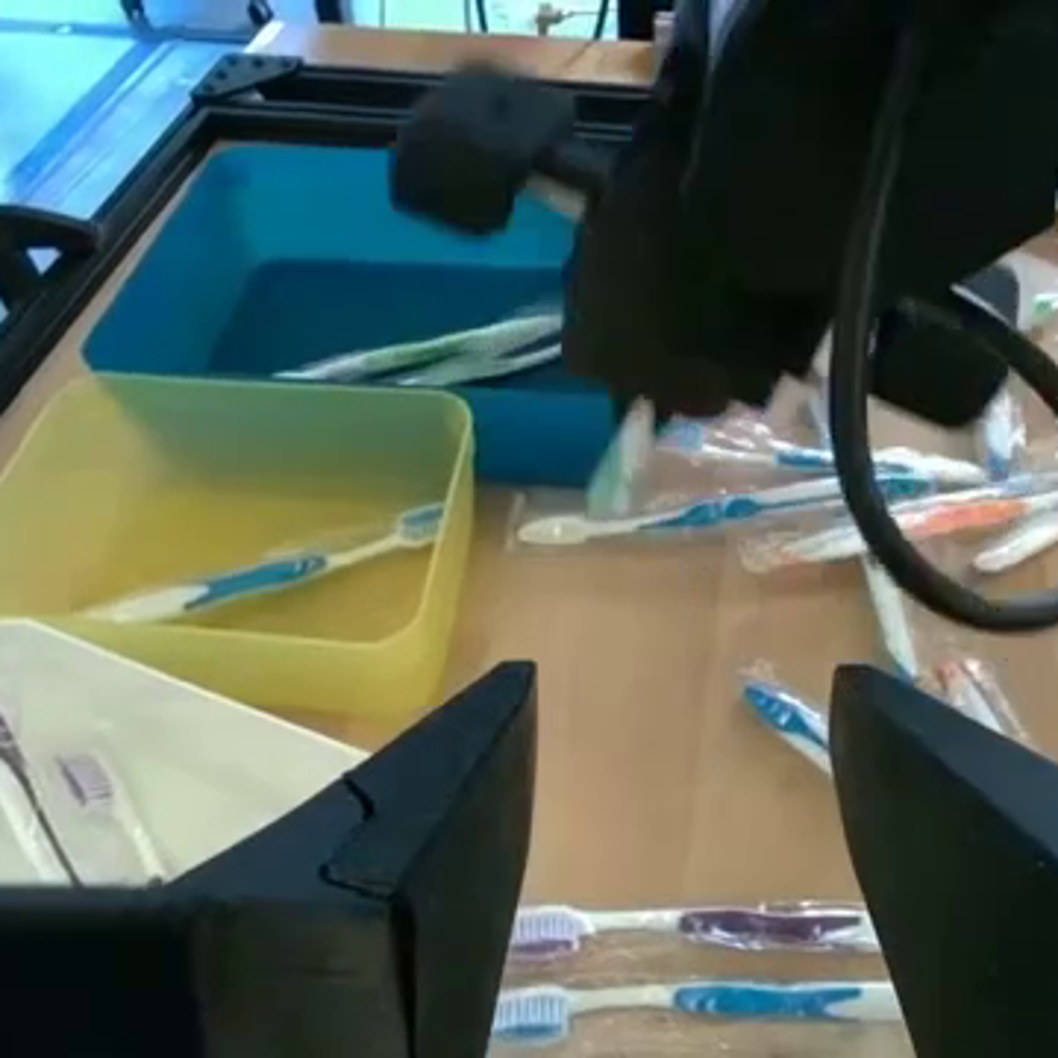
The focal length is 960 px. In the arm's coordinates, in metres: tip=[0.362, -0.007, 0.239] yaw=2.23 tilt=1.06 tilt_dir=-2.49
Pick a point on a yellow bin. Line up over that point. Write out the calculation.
Yellow bin: pixel (207, 530)
Spot straight below the gripper: below the image
Error right in the image: about -0.190 m
Error up in the image: about 0.235 m
Image right, in the arm's axes = (cos(yaw), sin(yaw)) = (cos(2.23), sin(2.23)) = (-0.612, 0.790)
Image up, in the arm's axes = (-sin(yaw), cos(yaw)) = (-0.790, -0.612)
Move = error right * image right + error up * image up = -0.190 * (-0.612, 0.790) + 0.235 * (-0.790, -0.612) = (-0.069, -0.294) m
New position = tip + move = (0.362, -0.007) + (-0.069, -0.294) = (0.293, -0.301) m
Length of the move = sqrt((-0.069)^2 + (-0.294)^2) = 0.302 m
Lined up before moving (within 0.02 m)? 0.302 >= 0.02, so no
